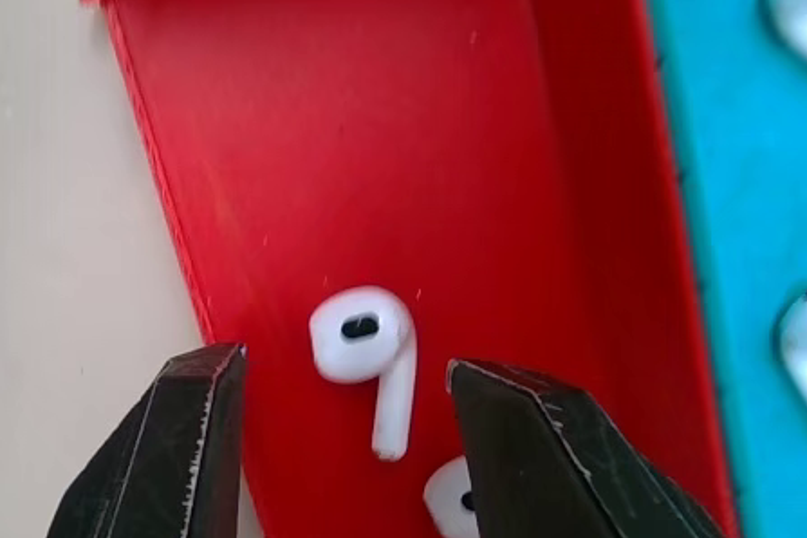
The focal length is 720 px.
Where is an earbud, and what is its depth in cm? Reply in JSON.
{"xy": [361, 331], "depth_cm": 12.1}
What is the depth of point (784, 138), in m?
0.130
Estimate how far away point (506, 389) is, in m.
0.086
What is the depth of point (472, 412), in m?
0.107
